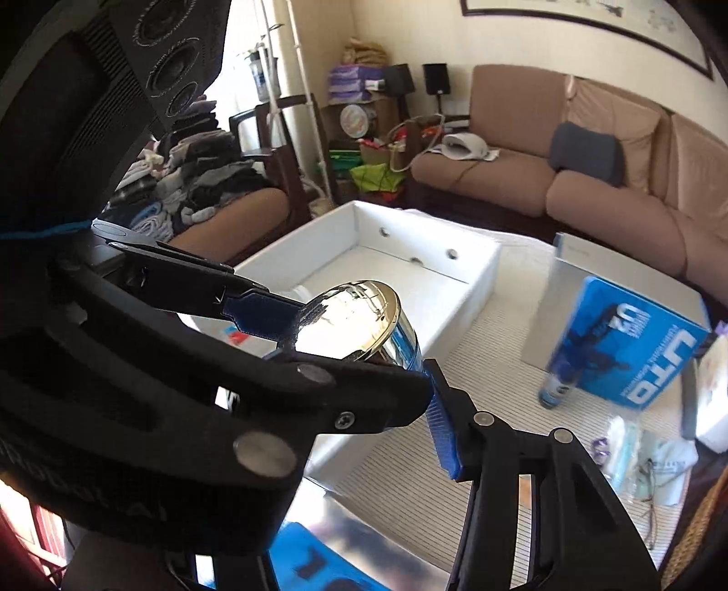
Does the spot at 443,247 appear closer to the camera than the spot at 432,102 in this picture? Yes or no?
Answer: yes
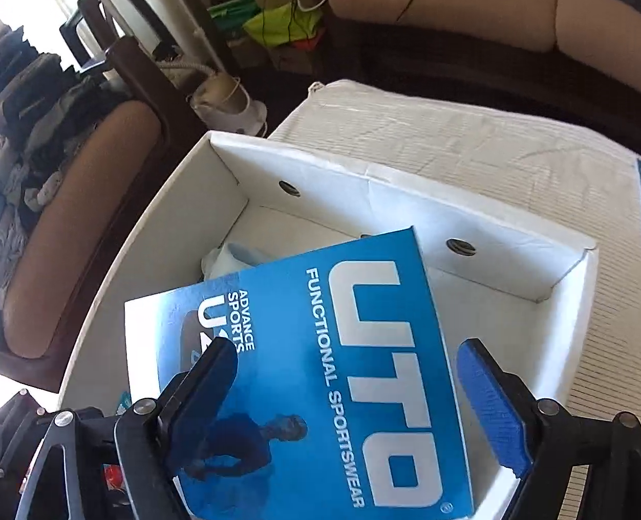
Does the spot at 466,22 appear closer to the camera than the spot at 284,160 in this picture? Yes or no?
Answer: no
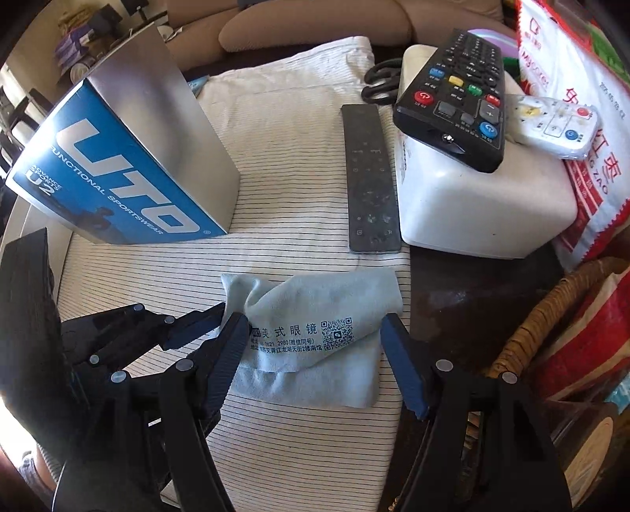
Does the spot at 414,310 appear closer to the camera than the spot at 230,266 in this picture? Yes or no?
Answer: yes
